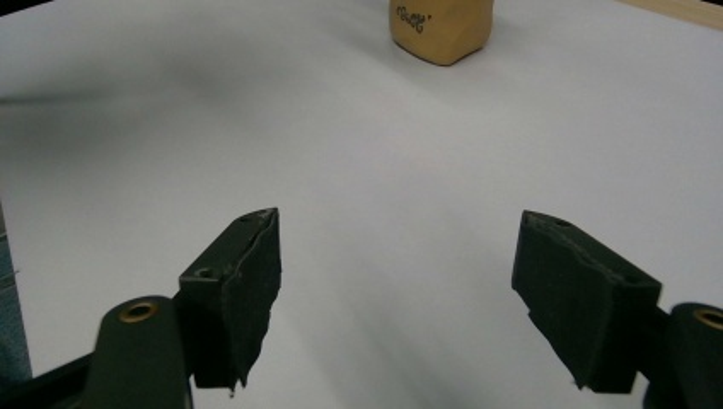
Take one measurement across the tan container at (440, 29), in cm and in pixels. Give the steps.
Physical size: about 7.7 cm
Opposite edges: (393, 33), (490, 33)
Size in pixels = 490 - 393 = 97 px
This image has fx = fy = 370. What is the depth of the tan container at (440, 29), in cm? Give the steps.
Distance from the camera = focal length * physical size / size in pixels = 370 * 7.7 / 97 = 29.4 cm
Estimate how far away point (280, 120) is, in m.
0.277
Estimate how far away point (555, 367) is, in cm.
15.6
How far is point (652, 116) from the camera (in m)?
0.242
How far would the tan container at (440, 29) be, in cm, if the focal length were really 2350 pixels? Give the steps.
Distance from the camera = focal length * physical size / size in pixels = 2350 * 7.7 / 97 = 186.5 cm
